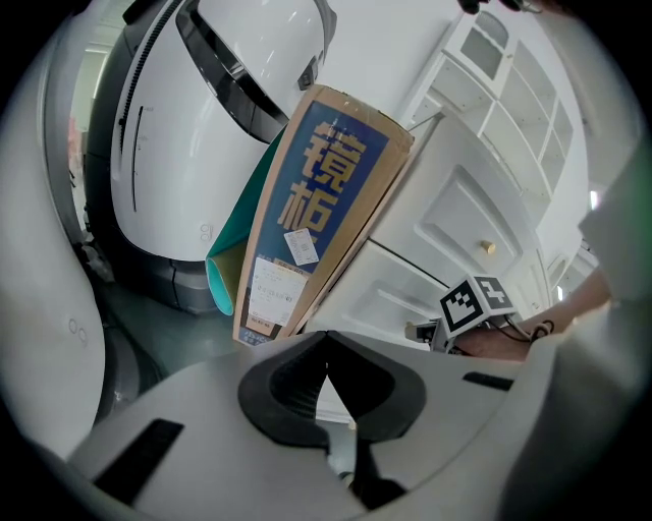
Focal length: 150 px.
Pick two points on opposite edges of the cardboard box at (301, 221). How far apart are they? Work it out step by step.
Physical size ≈ 15.3 cm
Opposite edges: (260, 199), (349, 248)
Size in pixels = √((349 − 260)² + (248 − 199)²) = 102 px
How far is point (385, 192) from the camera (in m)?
0.197
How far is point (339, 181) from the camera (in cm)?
18.8
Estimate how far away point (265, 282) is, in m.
0.292
